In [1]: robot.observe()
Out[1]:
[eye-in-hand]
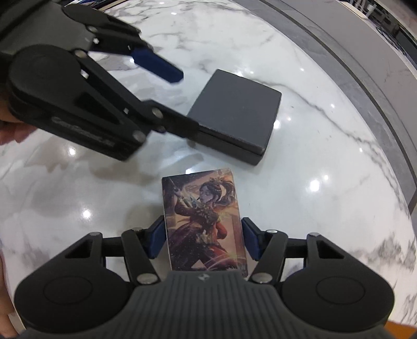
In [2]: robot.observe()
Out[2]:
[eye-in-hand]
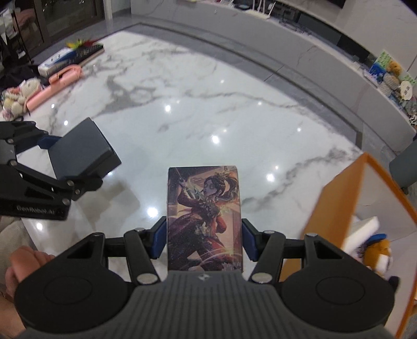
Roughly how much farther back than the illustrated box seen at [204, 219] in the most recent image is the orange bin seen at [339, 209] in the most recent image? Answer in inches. 2.8
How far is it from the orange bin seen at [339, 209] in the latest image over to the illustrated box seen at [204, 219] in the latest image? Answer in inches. 7.0
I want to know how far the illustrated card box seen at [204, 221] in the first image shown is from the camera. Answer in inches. 4.2
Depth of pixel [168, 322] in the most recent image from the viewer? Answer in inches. 1.4
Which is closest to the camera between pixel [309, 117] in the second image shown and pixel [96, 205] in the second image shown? pixel [96, 205] in the second image shown
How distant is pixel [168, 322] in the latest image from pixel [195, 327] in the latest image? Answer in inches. 0.3
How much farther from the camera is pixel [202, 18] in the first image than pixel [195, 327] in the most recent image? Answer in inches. 7.6
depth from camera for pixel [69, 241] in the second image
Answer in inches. 7.5
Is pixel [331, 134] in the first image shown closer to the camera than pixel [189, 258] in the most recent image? Nope.
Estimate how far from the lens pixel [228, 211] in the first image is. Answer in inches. 4.3
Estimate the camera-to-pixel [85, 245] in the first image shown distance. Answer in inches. 2.7
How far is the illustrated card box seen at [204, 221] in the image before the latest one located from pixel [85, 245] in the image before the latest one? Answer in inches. 2.6
